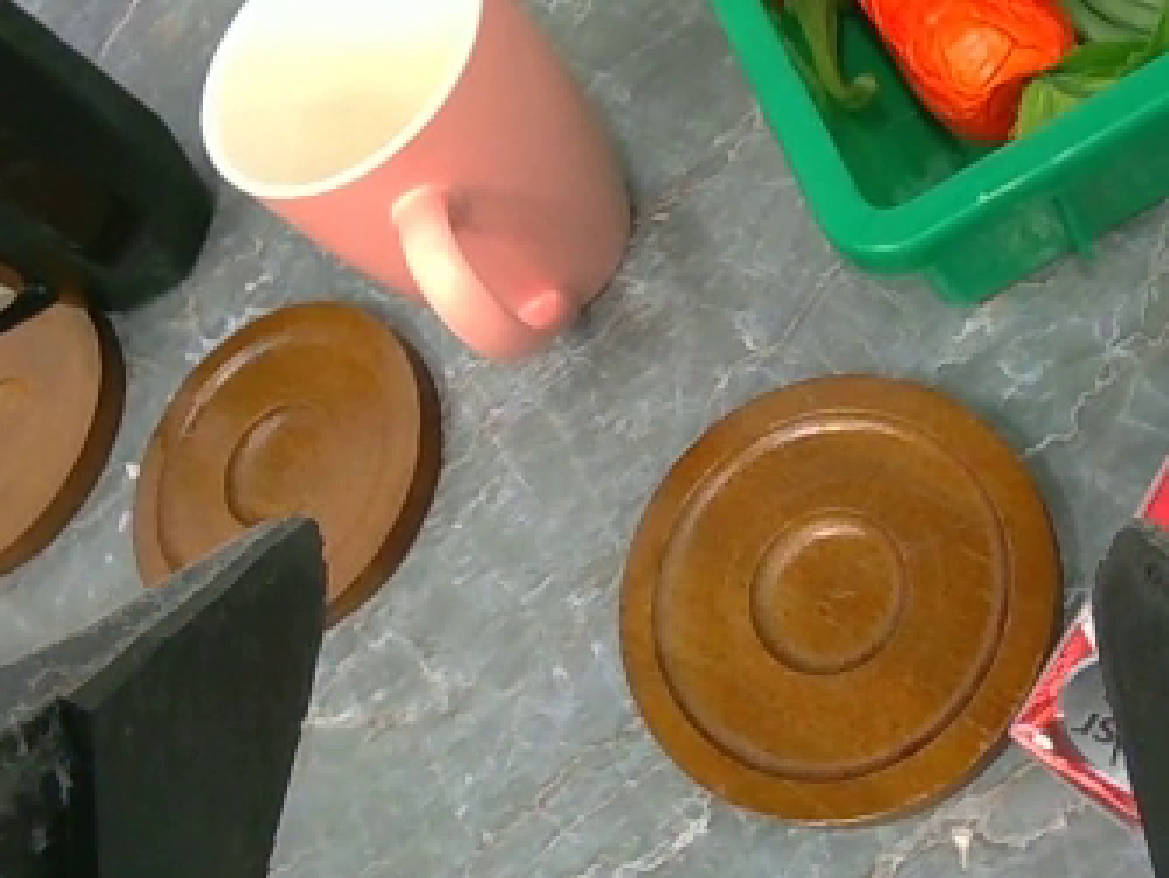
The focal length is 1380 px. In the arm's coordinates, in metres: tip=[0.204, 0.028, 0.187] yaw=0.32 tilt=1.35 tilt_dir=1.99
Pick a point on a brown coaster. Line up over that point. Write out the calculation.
Brown coaster: at (841, 592)
Spot straight below the gripper: (1055, 798)
Gap right in the picture ≈ -0.043 m
Gap up in the picture ≈ 0.050 m
Picture right, in the arm's axes = (cos(yaw), sin(yaw)) = (cos(0.32), sin(0.32)) = (0.949, 0.315)
Picture up, in the arm's axes = (-sin(yaw), cos(yaw)) = (-0.315, 0.949)
Move = gap right * picture right + gap up * picture up = -0.043 * (0.949, 0.315) + 0.050 * (-0.315, 0.949) = (-0.057, 0.034) m
Target = tip + move = (0.204, 0.028) + (-0.057, 0.034) = (0.147, 0.062) m
Length of the move = sqrt((-0.057)^2 + 0.034^2) = 0.066 m
Lined up already (within 0.02 m)? 0.066 >= 0.02, so no
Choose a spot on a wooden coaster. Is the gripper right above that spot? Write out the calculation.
Wooden coaster: at (1, 435)
Spot straight below the gripper: (1055, 798)
Gap right in the picture ≈ -0.350 m
Gap up in the picture ≈ 0.150 m
Picture right, in the arm's axes = (cos(yaw), sin(yaw)) = (cos(0.32), sin(0.32)) = (0.949, 0.315)
Picture up, in the arm's axes = (-sin(yaw), cos(yaw)) = (-0.315, 0.949)
Move = gap right * picture right + gap up * picture up = -0.350 * (0.949, 0.315) + 0.150 * (-0.315, 0.949) = (-0.379, 0.032) m
Target = tip + move = (0.204, 0.028) + (-0.379, 0.032) = (-0.175, 0.060) m
Length of the move = sqrt((-0.379)^2 + 0.032^2) = 0.380 m
Lined up (within 0.02 m)? 0.380 >= 0.02, so no
